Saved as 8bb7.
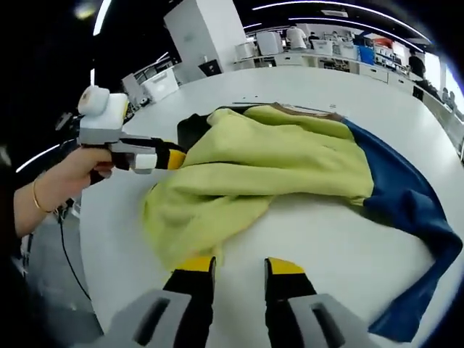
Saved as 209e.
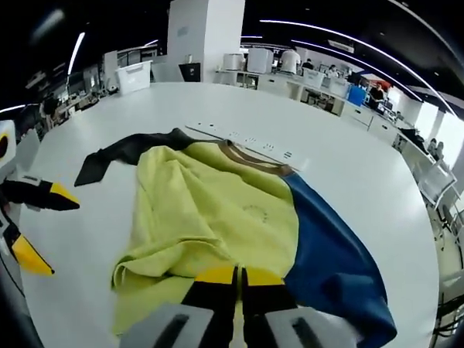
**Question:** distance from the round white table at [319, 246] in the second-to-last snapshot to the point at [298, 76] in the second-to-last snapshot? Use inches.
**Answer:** Approximately 24.7 inches

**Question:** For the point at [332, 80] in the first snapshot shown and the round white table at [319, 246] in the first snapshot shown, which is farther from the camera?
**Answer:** The point at [332, 80] in the first snapshot shown

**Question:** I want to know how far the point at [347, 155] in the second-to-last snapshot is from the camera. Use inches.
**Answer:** Approximately 6.3 inches

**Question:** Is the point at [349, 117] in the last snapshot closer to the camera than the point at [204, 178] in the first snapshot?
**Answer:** No

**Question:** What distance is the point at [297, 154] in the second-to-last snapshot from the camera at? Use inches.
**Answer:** Approximately 6.4 inches

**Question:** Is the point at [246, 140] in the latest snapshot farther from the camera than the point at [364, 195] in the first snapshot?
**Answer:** Yes

